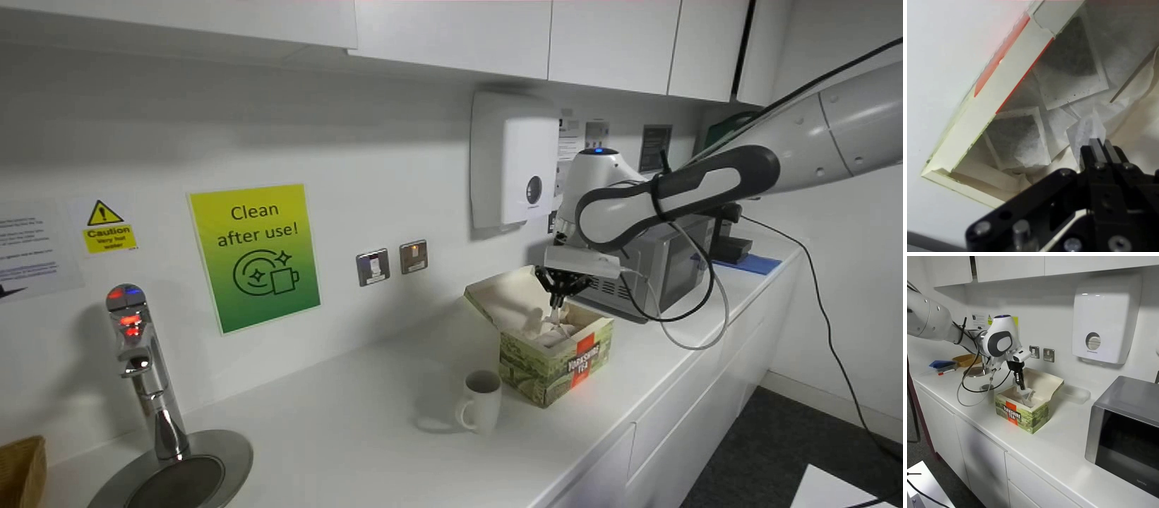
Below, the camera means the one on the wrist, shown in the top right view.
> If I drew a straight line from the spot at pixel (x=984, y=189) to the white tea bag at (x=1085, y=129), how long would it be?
The Euclidean distance from the spot at pixel (x=984, y=189) to the white tea bag at (x=1085, y=129) measures 12 centimeters.
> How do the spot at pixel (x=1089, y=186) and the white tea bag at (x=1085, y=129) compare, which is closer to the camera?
Of the spot at pixel (x=1089, y=186) and the white tea bag at (x=1085, y=129), the one in front from the camera's view is the spot at pixel (x=1089, y=186).
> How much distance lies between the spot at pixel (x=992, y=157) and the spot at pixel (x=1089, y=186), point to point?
The spot at pixel (x=1089, y=186) lies at a distance from the spot at pixel (x=992, y=157) of about 21 centimeters.
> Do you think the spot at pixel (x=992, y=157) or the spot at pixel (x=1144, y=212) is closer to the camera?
Checking the spot at pixel (x=992, y=157) against the spot at pixel (x=1144, y=212), the one with less depth is the spot at pixel (x=1144, y=212).
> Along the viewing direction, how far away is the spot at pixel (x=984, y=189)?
The spot at pixel (x=984, y=189) sits 25 centimeters from the camera.
